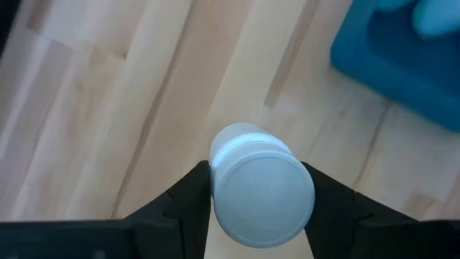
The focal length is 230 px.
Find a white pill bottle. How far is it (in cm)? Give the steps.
Pixel: (262, 190)
Endpoints: (212, 189), (312, 180)
Apparent size = √((312 - 212)² + (189 - 180)²) = 100 px
Actual size ≈ 3.5 cm
Depth = focal length · actual size / apparent size = 230 · 3.5 / 100 = 8.1 cm
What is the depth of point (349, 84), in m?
0.247
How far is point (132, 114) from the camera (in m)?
0.243
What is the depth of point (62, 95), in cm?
23.9
